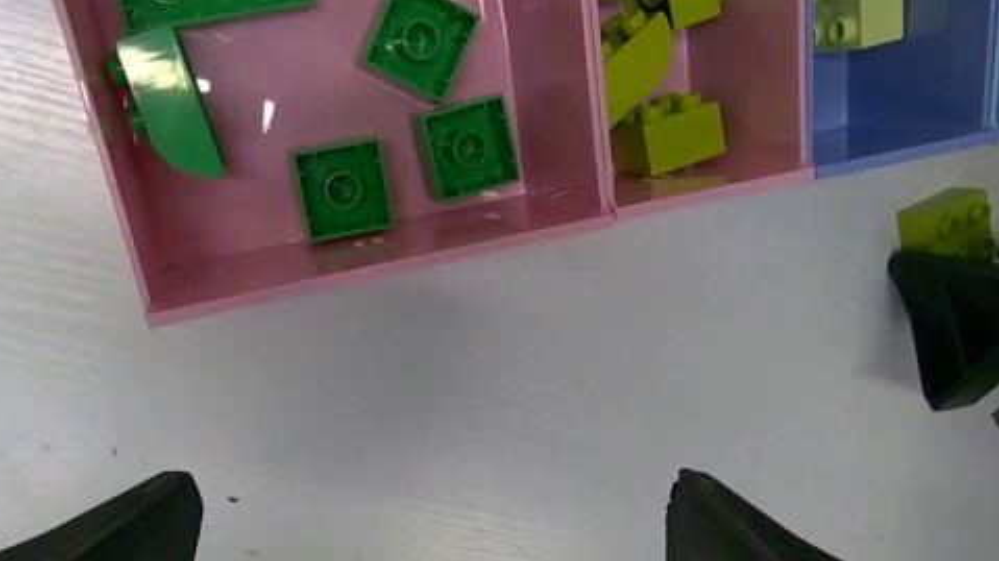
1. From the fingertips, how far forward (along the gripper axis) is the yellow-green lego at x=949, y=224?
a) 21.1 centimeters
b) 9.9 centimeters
a
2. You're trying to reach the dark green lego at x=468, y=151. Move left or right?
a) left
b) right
b
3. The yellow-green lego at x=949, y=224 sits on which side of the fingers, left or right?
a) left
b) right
b
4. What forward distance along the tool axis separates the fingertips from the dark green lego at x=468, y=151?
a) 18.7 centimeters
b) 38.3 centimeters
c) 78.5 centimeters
a
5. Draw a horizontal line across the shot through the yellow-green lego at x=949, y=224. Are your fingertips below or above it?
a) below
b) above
a
